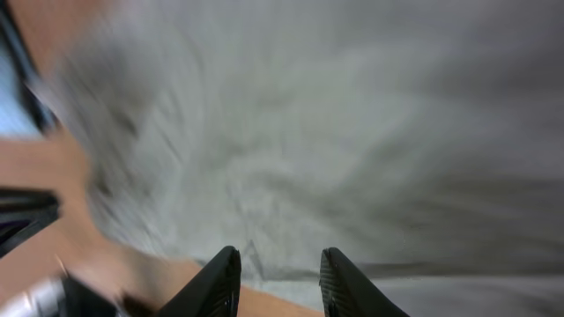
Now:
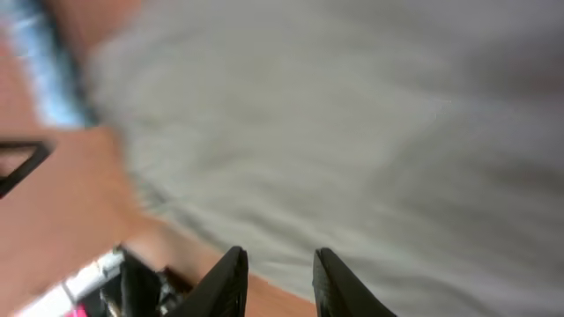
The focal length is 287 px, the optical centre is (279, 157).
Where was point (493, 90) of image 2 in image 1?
[517, 90]
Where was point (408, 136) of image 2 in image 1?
[425, 138]
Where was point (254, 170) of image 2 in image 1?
[246, 178]
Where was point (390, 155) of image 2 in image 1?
[405, 158]
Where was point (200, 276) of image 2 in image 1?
[167, 300]
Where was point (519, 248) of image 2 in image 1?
[536, 249]
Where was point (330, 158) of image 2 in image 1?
[337, 163]
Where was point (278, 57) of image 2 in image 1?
[286, 56]
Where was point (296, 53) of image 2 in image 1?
[307, 52]
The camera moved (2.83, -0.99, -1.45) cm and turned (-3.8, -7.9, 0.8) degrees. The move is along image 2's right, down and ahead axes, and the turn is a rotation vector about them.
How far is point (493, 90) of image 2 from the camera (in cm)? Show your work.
In image 1: (517, 90)
Lens distortion: small
With the camera's turn undone = (517, 90) rotated by (3.8, 7.9, -0.8) degrees = (598, 54)
Shift in x = 598 - 493 = 105 px
Pixels from centre = 598 - 279 = 319 px
Depth = (focal length · move right - pixels from centre · move ahead) / shift = (287 · 2.83 - 319 · (-1.45)) / 105 = (812.21 - (-462.55)) / 105 = 1274.76 / 105 = 12.1 cm
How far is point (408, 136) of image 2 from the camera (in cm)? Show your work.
In image 1: (425, 138)
Lens distortion: small
With the camera's turn undone = (425, 138) rotated by (3.8, 7.9, -0.8) degrees = (480, 114)
Shift in x = 480 - 408 = 72 px
Pixels from centre = 480 - 279 = 201 px
Depth = (focal length · move right - pixels from centre · move ahead) / shift = (287 · 2.83 - 201 · (-1.45)) / 72 = (812.21 - (-291.45)) / 72 = 1103.66 / 72 = 15.3 cm
